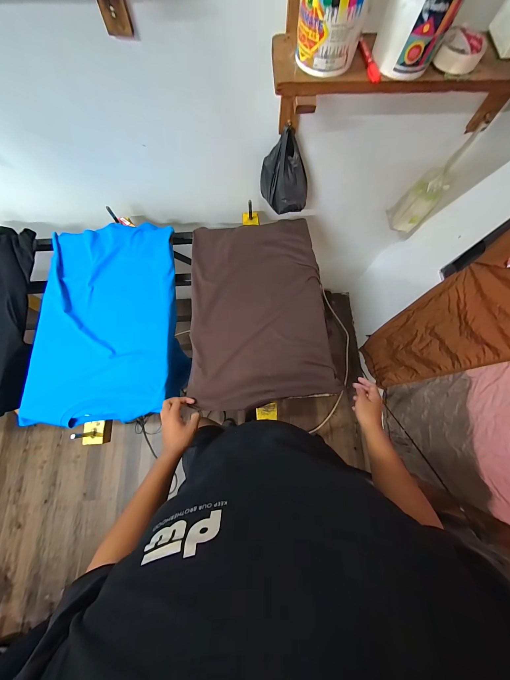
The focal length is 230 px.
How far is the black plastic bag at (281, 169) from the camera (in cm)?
74.7
